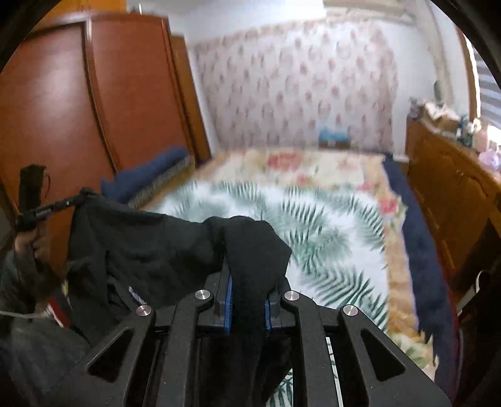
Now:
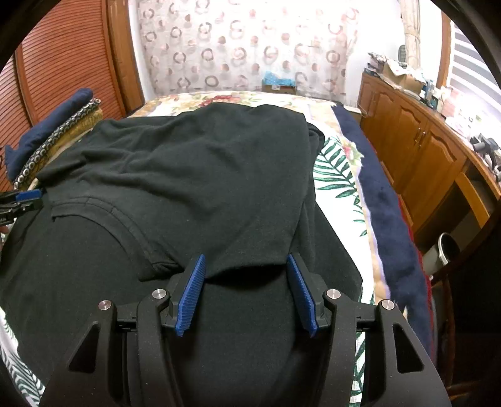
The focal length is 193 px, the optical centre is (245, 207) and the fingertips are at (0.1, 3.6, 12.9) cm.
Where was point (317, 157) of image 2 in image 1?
[362, 224]
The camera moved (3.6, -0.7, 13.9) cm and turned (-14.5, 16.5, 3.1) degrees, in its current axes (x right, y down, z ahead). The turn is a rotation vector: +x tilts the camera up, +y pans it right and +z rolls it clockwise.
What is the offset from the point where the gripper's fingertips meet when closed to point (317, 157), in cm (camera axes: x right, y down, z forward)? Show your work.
In image 1: (362, 224)
Lens distortion: too large to triangulate
Depth by eye ≈ 19.4 cm
Right of the camera ≈ 7.9 cm
Down from the camera ≈ -5.4 cm
From the fingertips = (right, down, depth) - fingertips = (7.9, -5.4, 19.4) - (0.1, 3.6, 12.9) = (7.8, -9.0, 6.5) cm
Between the fingers? no
